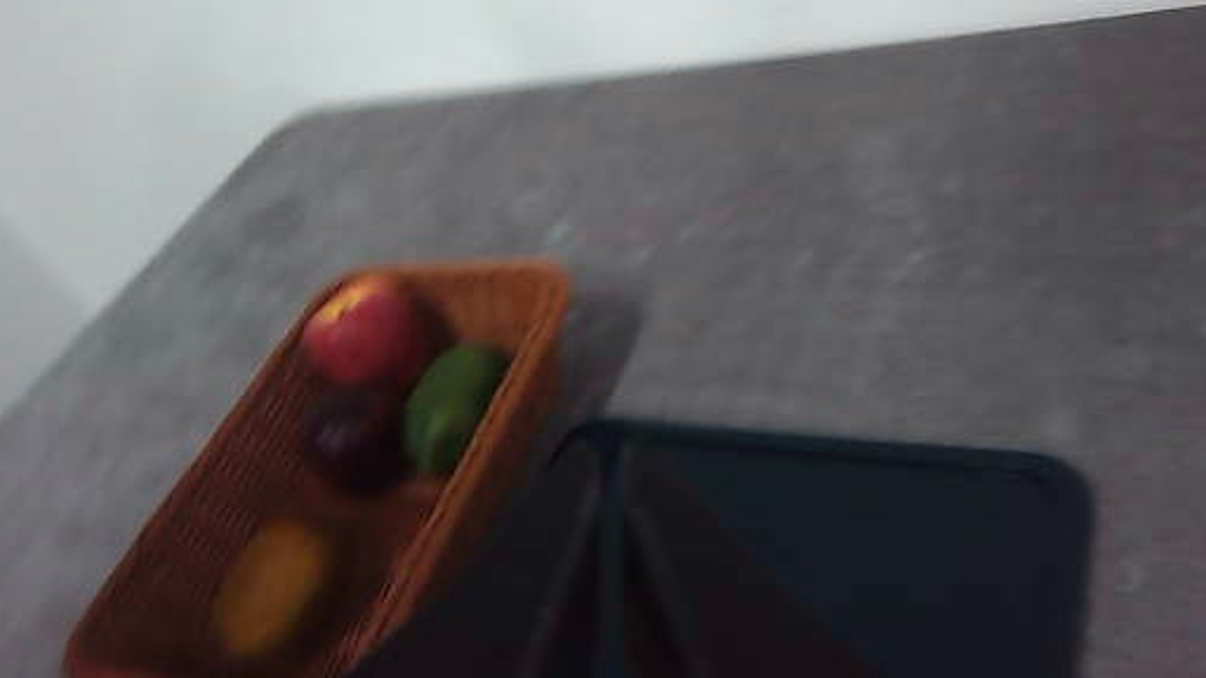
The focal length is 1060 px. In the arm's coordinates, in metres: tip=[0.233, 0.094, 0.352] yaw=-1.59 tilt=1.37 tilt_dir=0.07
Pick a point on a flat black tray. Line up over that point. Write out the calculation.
Flat black tray: at (870, 566)
Spot straight below the gripper: below the image
Gap right in the image ~ -0.007 m
Gap up in the image ~ 0.221 m
Image right, in the arm's axes = (cos(yaw), sin(yaw)) = (cos(-1.59), sin(-1.59)) = (-0.019, -1.000)
Image up, in the arm's axes = (-sin(yaw), cos(yaw)) = (1.000, -0.019)
Move = gap right * image right + gap up * image up = -0.007 * (-0.019, -1.000) + 0.221 * (1.000, -0.019) = (0.221, 0.003) m
New position = tip + move = (0.233, 0.094) + (0.221, 0.003) = (0.454, 0.097) m
Length of the move = sqrt(0.221**2 + 0.003**2) = 0.221 m
Lined up already (within 0.02 m)? 0.221 >= 0.02, so no
